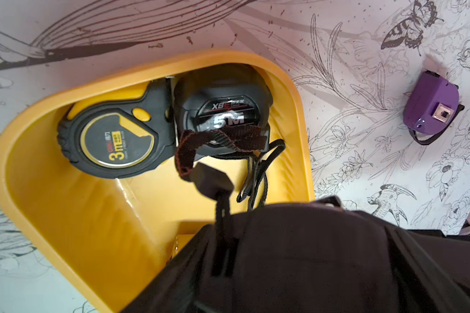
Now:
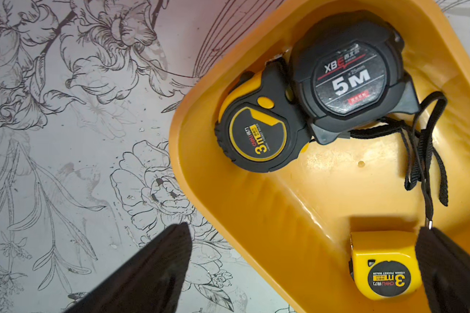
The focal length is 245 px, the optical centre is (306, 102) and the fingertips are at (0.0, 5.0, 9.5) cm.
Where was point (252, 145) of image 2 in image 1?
[107, 150]
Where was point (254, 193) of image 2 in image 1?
[84, 197]
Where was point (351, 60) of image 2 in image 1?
[235, 106]
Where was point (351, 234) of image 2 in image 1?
[177, 237]
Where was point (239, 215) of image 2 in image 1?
[61, 222]
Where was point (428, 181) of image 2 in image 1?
[255, 196]
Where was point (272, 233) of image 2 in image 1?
[94, 240]
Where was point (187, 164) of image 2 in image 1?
[11, 163]
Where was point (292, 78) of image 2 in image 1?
[180, 103]
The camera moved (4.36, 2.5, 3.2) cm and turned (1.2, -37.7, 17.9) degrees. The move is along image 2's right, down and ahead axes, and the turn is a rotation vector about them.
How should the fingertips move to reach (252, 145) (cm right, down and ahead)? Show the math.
Match in image 1: (107, 150)
Lens distortion: small
Corrected for the turn = (107, 150) rotated by (-1.2, 37.7, -17.9) degrees = (316, 169)
Shift in x = 316 − 252 = 64 px
Pixels from centre = 316 − 306 = 10 px
Depth = (focal length × move right − pixels from centre × move ahead) ÷ shift = (245 × 4.36 − 10 × 3.2) ÷ 64 = (1068.2 − 32) ÷ 64 = 1036.2 ÷ 64 = 16.2 cm
Right of the camera = (x − centre x) × depth ÷ focal length = (252 − 306) × 16.2 ÷ 245 = -3.6 cm
Down from the camera = (y − centre y) × depth ÷ focal length = (145 − 102) × 16.2 ÷ 245 = 2.8 cm
Offset = (right, down, depth) − fingertips = (-3.6, 2.8, 16.2) − (0.0, 5.0, 9.5) = (-3.6, -2.2, 6.7) cm
Between the fingers? no
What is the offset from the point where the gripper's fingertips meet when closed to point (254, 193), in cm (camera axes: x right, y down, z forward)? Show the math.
Match in image 1: (84, 197)
Lens distortion: small
Corrected for the turn = (84, 197) rotated by (-1.2, 37.7, -17.9) degrees = (313, 207)
Shift in x = 313 − 254 = 59 px
Pixels from centre = 313 − 306 = 7 px
Depth = (focal length × move right − pixels from centre × move ahead) ÷ shift = (245 × 4.36 − 7 × 3.2) ÷ 59 = (1068.2 − 22.4) ÷ 59 = 1045.8 ÷ 59 = 17.7 cm
Right of the camera ≈ -3.8 cm
Down from the camera ≈ 6.2 cm
Offset = (right, down, depth) − fingertips = (-3.8, 6.2, 17.7) − (0.0, 5.0, 9.5) = (-3.8, 1.2, 8.2) cm
Between the fingers? no
